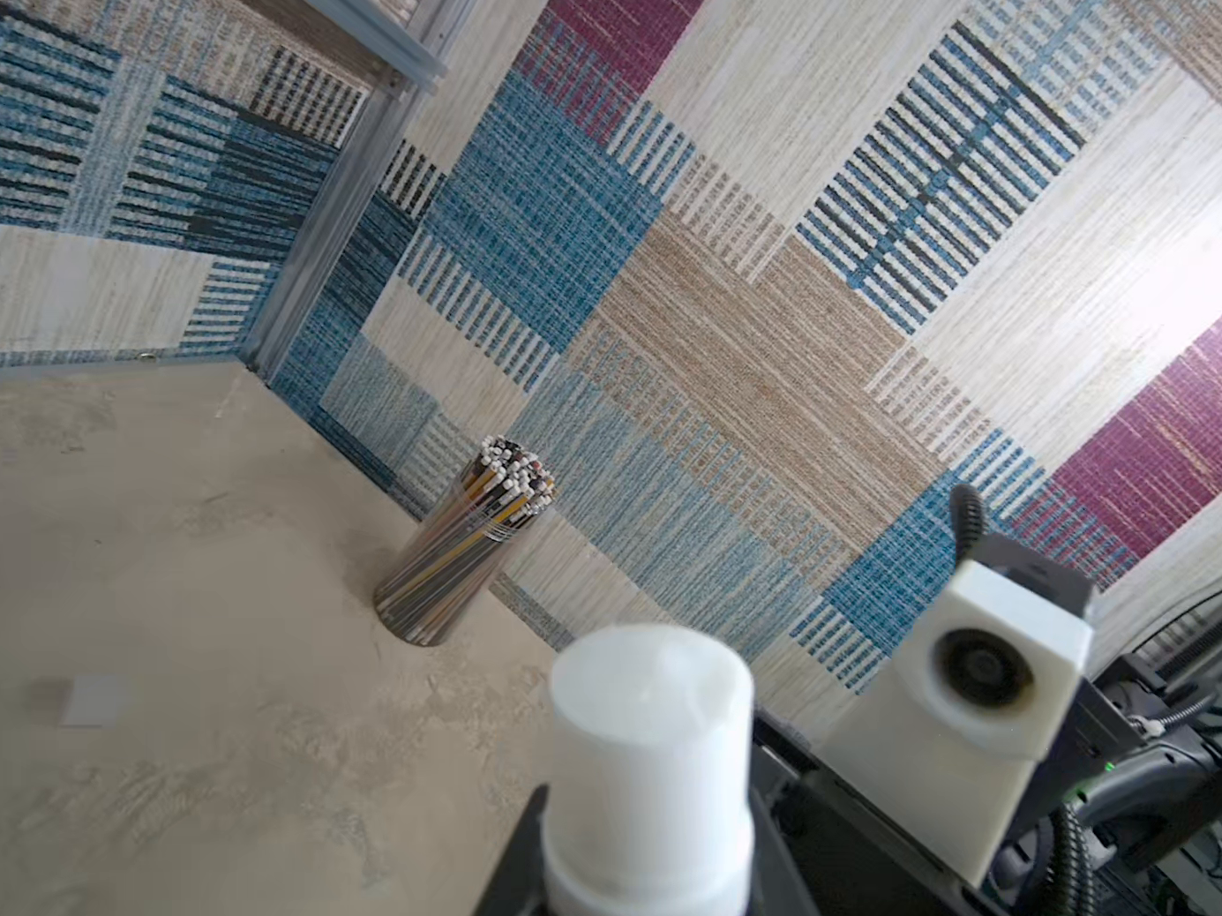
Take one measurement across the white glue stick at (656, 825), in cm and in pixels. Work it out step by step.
Physical size ≈ 2.4 cm
Opposite edges: (541, 825), (752, 825)
Size in pixels = 752 - 541 = 211 px
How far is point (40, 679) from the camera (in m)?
0.346
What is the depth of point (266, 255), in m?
0.671
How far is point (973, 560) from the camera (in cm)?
15.3
